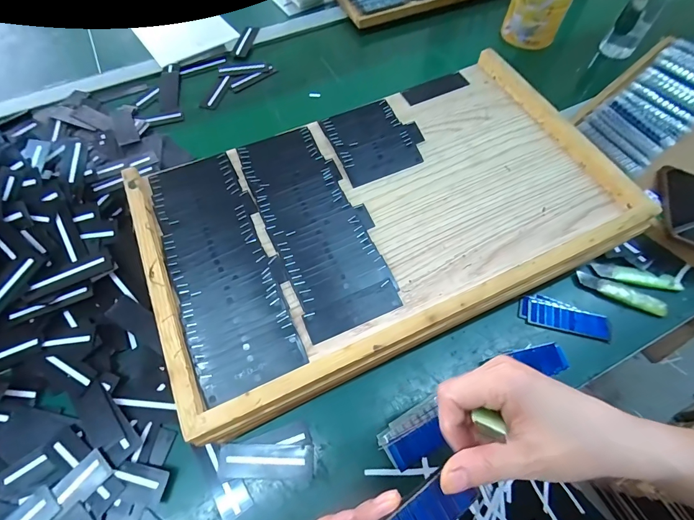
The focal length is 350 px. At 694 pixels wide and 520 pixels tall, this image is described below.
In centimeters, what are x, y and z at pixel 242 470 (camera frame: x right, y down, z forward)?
(-10.3, 20.9, 34.9)

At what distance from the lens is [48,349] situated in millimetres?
382

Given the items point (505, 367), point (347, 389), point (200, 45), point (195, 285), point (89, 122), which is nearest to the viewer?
point (505, 367)

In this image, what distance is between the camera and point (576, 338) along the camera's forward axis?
1.339 feet

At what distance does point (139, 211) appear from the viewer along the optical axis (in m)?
0.366

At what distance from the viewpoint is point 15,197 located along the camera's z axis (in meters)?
0.420

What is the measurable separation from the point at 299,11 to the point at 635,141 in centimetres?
65.4

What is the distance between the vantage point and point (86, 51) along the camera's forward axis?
2.156ft

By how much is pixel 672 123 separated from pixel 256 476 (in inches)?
29.18

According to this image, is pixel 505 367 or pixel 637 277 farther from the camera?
pixel 637 277

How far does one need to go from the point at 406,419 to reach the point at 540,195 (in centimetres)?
28.0

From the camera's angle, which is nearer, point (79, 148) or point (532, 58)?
point (79, 148)

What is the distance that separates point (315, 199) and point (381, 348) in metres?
0.176

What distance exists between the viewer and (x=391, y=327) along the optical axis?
30.8 centimetres

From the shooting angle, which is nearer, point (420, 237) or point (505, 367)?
point (505, 367)

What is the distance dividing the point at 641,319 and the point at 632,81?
419mm

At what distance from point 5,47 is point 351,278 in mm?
834

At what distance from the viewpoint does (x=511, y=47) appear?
2.351 feet

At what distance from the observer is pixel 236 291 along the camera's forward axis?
338 millimetres

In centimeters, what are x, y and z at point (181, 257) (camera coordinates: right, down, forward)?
(-16.8, -0.3, 35.6)

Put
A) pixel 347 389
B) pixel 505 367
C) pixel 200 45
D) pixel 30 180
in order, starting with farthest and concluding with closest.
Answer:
1. pixel 200 45
2. pixel 30 180
3. pixel 347 389
4. pixel 505 367

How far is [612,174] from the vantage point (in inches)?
15.40

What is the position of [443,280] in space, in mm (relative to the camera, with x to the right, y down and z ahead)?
(95, 20, 350)
